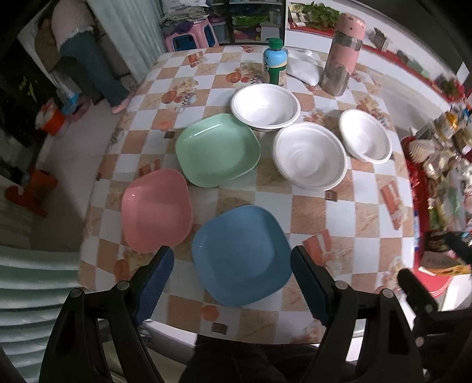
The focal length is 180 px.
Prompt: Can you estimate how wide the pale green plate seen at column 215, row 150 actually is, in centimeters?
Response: 15.7 cm.

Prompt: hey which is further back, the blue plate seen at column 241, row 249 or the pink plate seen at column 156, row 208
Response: The pink plate.

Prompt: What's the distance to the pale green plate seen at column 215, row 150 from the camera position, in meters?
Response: 0.356 m.

